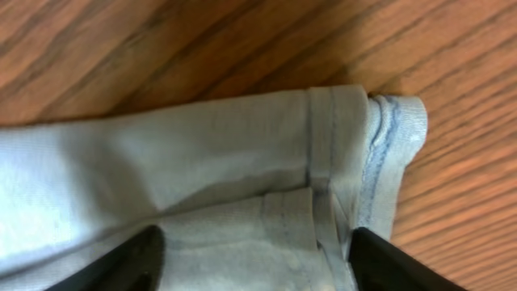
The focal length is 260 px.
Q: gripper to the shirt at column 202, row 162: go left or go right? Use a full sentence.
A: To grasp the shirt at column 202, row 162, the jaws have to slide left.
